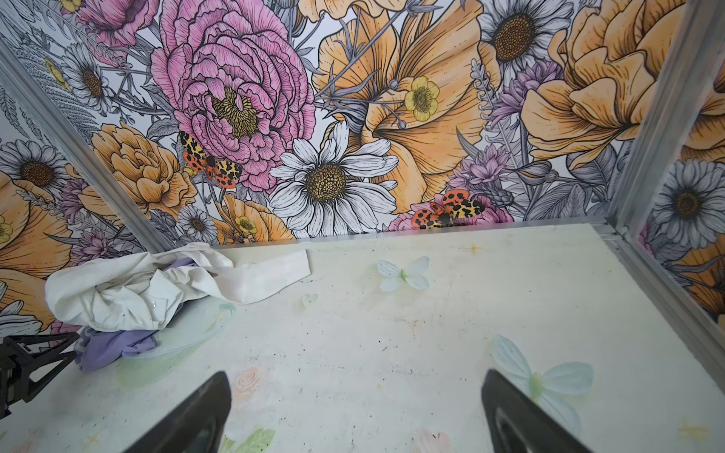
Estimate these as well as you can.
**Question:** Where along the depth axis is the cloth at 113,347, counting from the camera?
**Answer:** Somewhere near 488 millimeters.

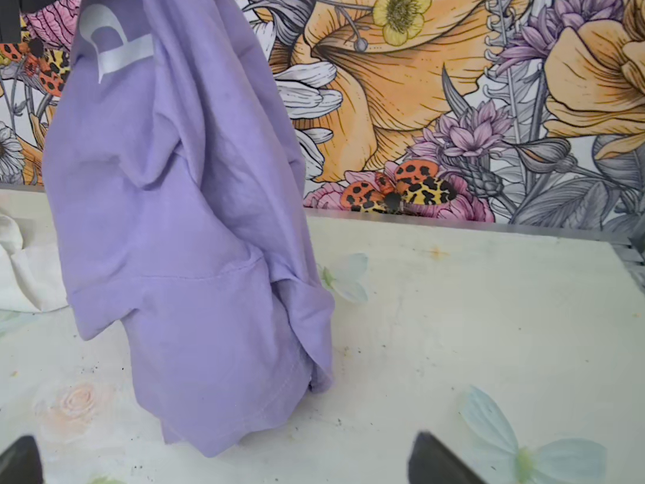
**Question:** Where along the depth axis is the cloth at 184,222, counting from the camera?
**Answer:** Somewhere near 205 millimeters.

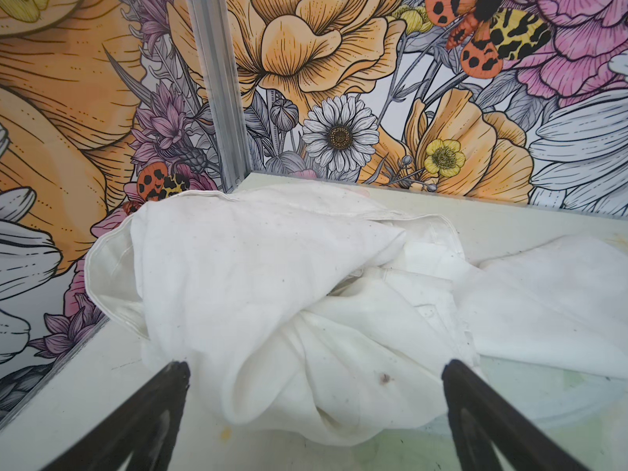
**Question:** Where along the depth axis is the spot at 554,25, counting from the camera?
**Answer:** Somewhere near 294 millimeters.

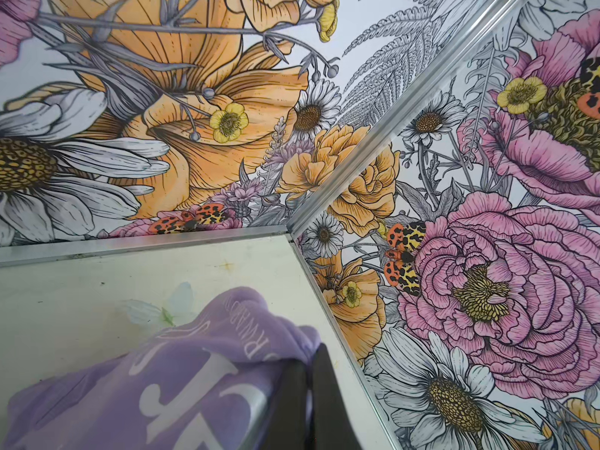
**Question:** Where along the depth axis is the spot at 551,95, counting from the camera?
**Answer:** Somewhere near 393 millimeters.

